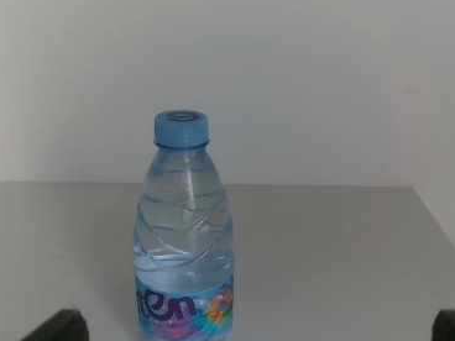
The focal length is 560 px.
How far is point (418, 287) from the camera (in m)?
0.472
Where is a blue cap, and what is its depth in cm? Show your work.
Location: (181, 124)
Edge pixels: (155, 129), (207, 129)
Size in pixels = 207 − 155 = 52 px
True size ≈ 3.0 cm
Distance = focal length × true size ÷ size in pixels = 560 × 3.0 ÷ 52 = 32.3 cm
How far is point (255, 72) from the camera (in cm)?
60.6
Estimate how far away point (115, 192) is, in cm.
63.9
